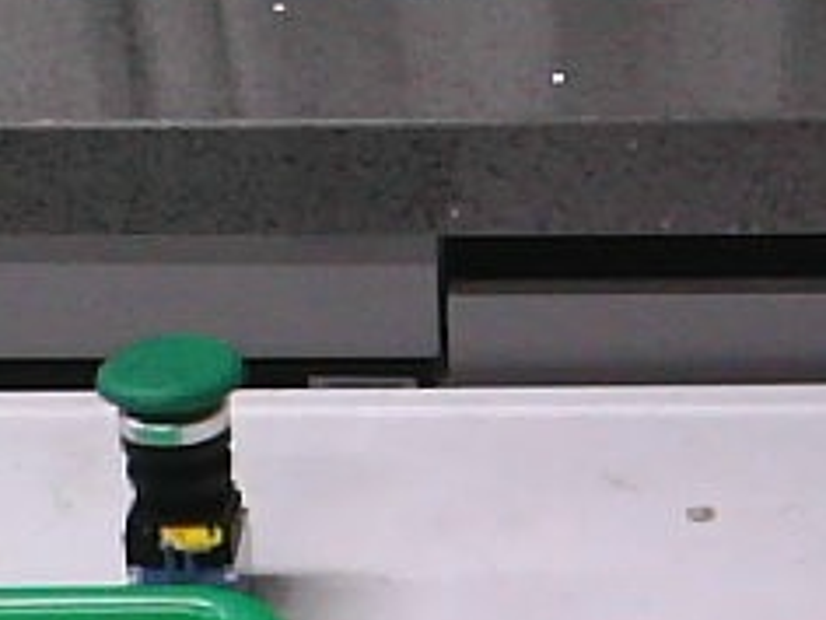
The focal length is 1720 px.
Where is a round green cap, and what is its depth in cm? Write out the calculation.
Location: (166, 380)
Edges: (99, 378), (243, 378)
Apparent size = 243 − 99 = 144 px
True size ≈ 3.6 cm
Distance = focal length × true size ÷ apparent size = 1720 × 3.6 ÷ 144 = 43.0 cm
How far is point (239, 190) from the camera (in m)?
0.57
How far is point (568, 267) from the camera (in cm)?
61.1
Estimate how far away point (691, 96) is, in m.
0.57
